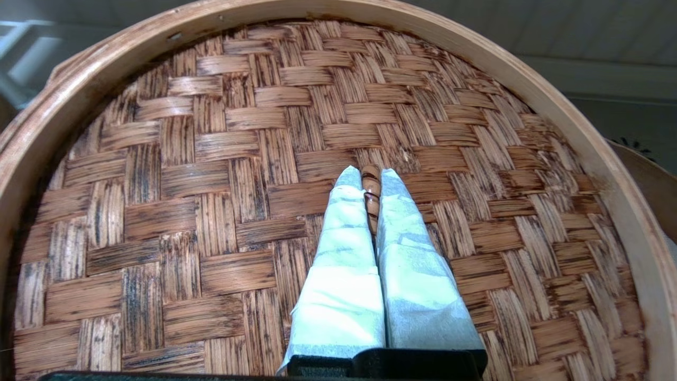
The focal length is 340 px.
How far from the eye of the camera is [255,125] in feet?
0.49

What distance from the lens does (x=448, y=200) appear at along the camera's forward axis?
0.15m

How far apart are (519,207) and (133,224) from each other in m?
0.16

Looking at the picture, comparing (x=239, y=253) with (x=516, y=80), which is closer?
(x=239, y=253)

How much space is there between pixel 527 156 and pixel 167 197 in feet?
0.52

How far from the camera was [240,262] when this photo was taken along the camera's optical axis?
12.2 centimetres

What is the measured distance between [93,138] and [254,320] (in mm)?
98

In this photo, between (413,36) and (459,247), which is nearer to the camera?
(459,247)

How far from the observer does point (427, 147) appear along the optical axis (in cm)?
15.7

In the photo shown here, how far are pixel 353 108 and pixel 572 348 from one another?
0.13 m

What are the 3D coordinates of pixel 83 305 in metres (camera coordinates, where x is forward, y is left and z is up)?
(0.109, 0.083, -0.035)

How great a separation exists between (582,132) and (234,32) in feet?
0.58

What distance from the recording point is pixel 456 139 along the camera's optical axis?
6.34 inches

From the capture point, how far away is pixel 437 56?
18.5 centimetres

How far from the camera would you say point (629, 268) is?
0.15 metres

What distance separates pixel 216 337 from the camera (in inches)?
4.31

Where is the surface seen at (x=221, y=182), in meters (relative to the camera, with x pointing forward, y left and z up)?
(0.136, 0.047, 0.006)

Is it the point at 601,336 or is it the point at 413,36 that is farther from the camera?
the point at 413,36

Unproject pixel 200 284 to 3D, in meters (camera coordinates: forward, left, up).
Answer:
(0.117, 0.048, -0.030)

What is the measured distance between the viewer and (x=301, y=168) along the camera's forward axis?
0.14 m

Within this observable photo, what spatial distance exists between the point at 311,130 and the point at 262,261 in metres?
0.06
